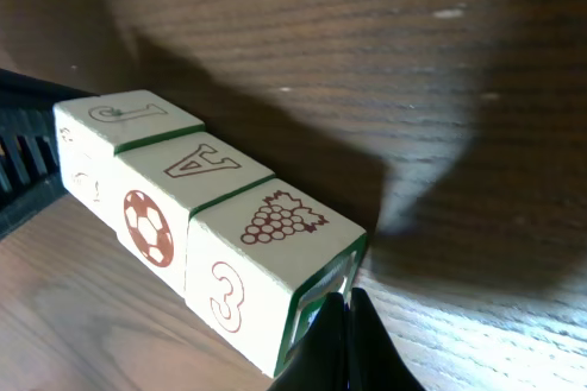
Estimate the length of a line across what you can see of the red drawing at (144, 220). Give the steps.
True size ≈ 2.1 cm
Opposite edges: (130, 191), (167, 265)
Apparent size = sqrt((167 - 130)^2 + (265 - 191)^2) = 83 px
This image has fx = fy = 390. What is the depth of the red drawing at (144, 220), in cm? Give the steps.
Depth = focal length * true size / apparent size = 390 * 2.1 / 83 = 9.9 cm
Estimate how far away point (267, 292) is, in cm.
7.9
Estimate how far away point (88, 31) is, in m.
0.137
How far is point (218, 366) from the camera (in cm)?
16.8
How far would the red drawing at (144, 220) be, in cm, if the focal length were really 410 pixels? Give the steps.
Depth = focal length * true size / apparent size = 410 * 2.1 / 83 = 10.4 cm
